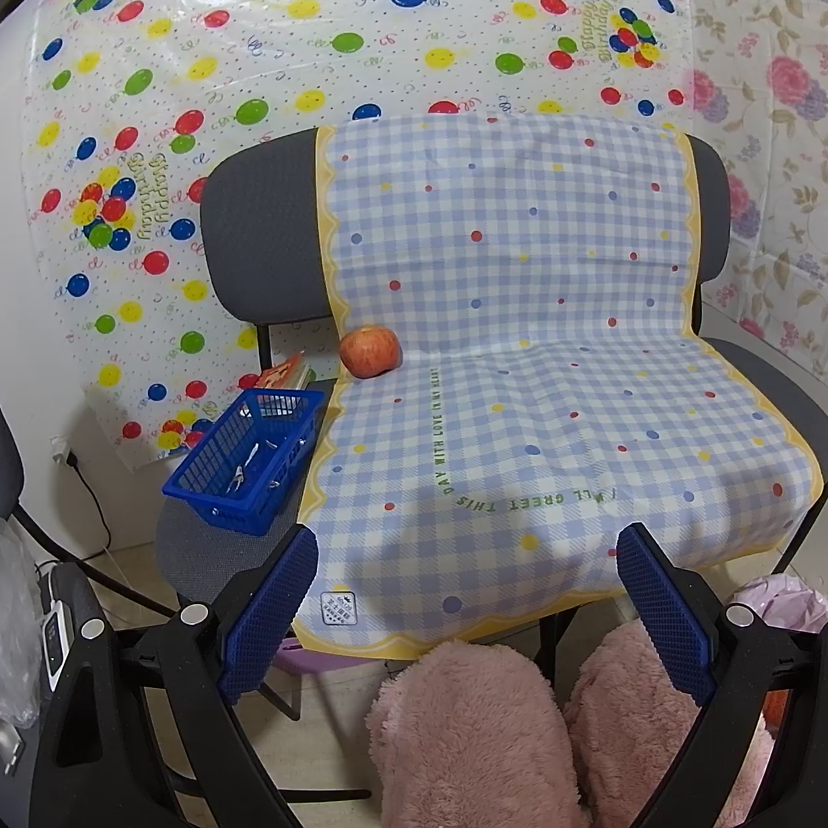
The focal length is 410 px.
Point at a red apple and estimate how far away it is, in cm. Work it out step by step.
Location: (370, 352)
Opposite edges: (342, 362), (397, 339)
Apparent span = √((397 - 342)² + (362 - 339)²) = 60 px
Real span ≈ 8.0 cm
Depth = focal length · real span / apparent span = 410 · 8.0 / 60 = 54.7 cm
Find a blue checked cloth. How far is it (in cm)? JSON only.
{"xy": [554, 406], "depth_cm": 44.7}
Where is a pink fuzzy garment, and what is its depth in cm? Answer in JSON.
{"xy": [469, 745], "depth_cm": 21.4}
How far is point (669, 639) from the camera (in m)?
0.07
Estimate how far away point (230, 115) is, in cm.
41.4
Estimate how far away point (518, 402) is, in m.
0.46
